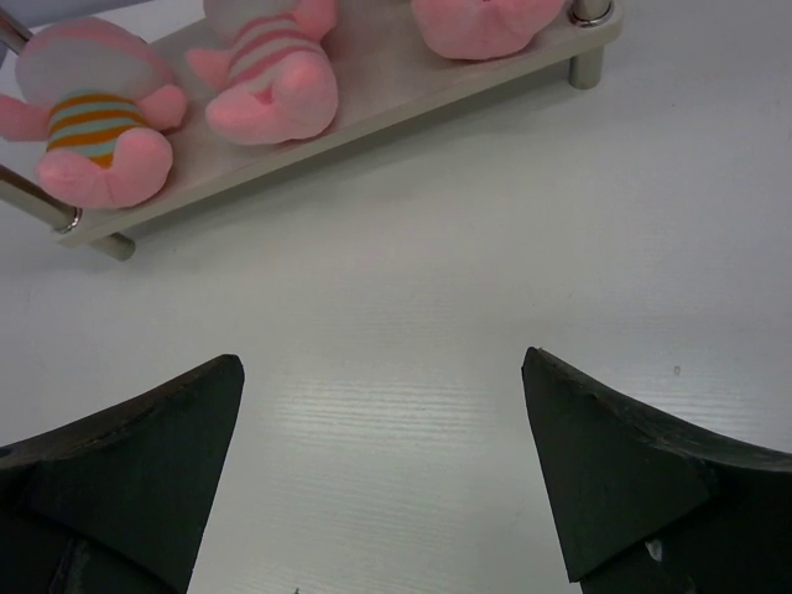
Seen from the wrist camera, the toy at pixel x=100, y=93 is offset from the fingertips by 225 mm to the left.
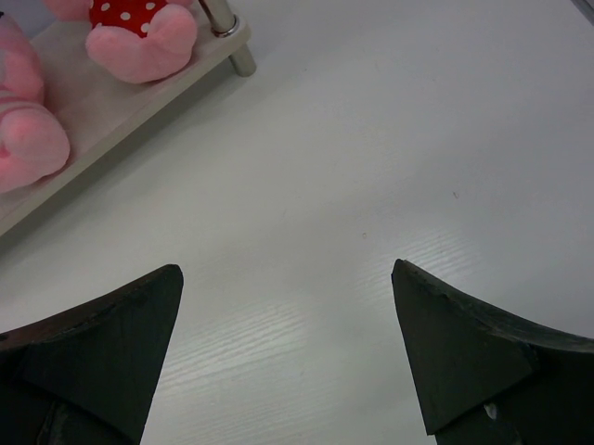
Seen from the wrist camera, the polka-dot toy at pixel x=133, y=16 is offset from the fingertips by 137 mm to the left.
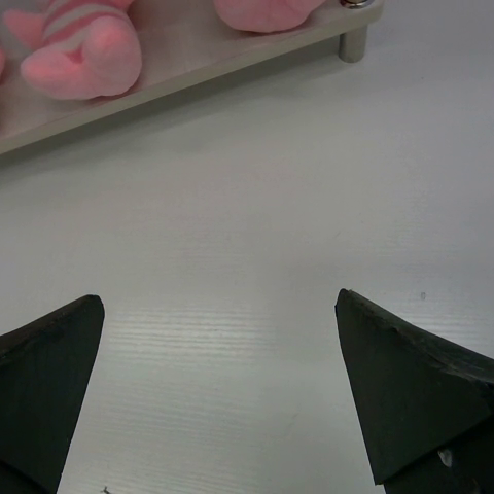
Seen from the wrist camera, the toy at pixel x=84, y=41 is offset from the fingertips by 102 mm to the left.
